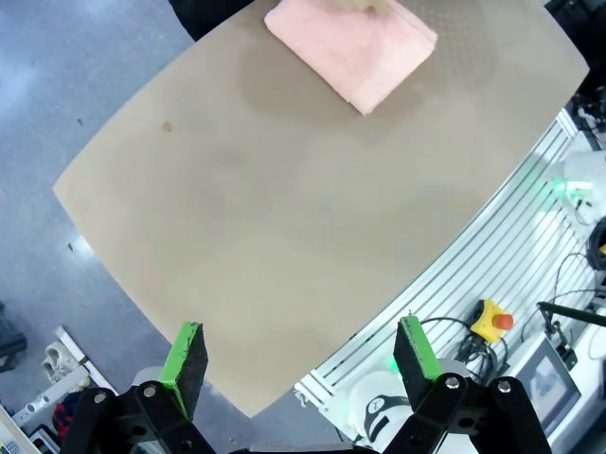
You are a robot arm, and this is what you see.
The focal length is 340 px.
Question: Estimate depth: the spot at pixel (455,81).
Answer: 59.6 centimeters from the camera.

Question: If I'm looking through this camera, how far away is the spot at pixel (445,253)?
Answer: Approximately 74.3 centimeters.

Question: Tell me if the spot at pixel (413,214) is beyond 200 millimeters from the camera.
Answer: yes

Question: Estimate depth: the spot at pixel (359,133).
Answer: Roughly 58.6 centimeters.

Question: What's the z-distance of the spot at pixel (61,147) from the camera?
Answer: It's about 141.5 centimeters away.

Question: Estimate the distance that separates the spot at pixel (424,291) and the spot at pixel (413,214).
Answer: Around 23.8 centimeters.

